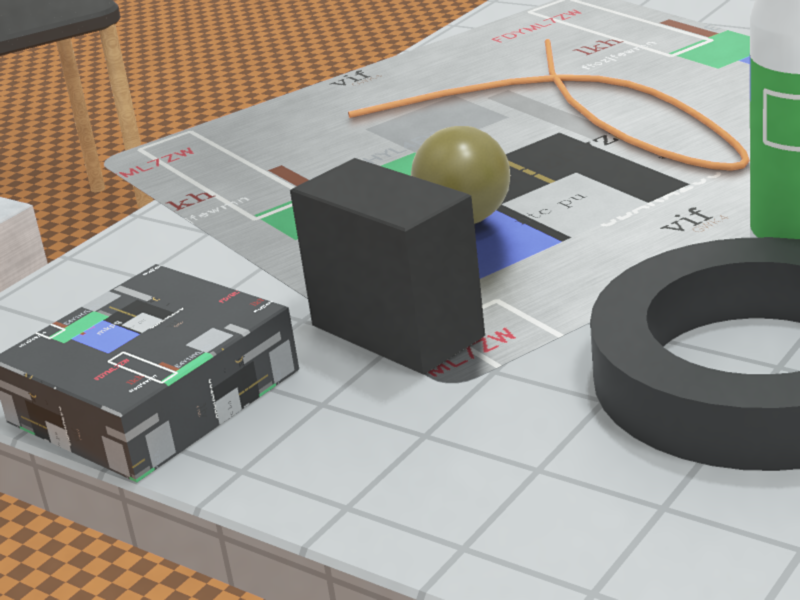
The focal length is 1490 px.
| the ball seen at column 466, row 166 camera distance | 62 centimetres |
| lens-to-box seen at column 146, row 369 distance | 52 centimetres |
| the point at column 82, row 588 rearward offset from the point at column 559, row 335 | 128 centimetres |
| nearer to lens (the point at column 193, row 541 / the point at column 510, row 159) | The point at column 193, row 541 |
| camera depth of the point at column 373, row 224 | 53 centimetres |
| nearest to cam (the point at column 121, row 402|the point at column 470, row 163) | The point at column 121, row 402 |
